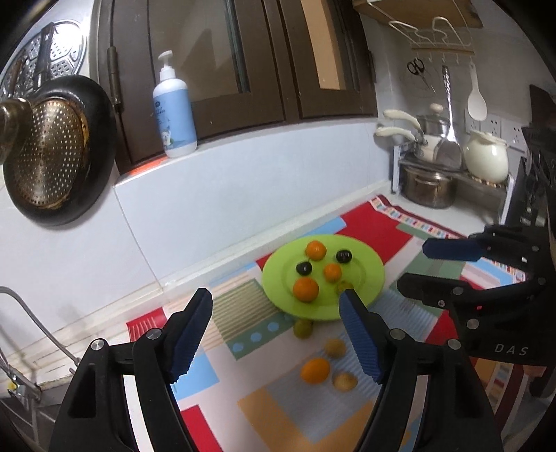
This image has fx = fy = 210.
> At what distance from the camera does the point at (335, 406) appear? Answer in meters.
Roughly 0.183 metres.
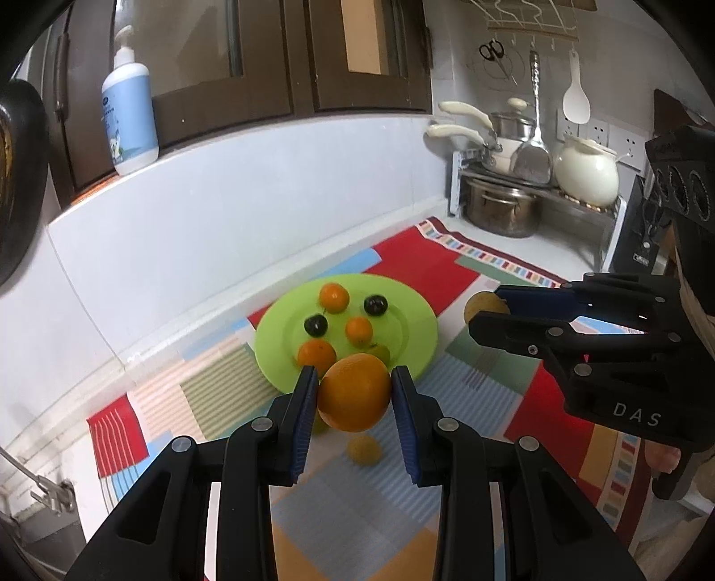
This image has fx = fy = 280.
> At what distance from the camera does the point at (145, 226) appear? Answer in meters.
Roughly 0.227 metres.
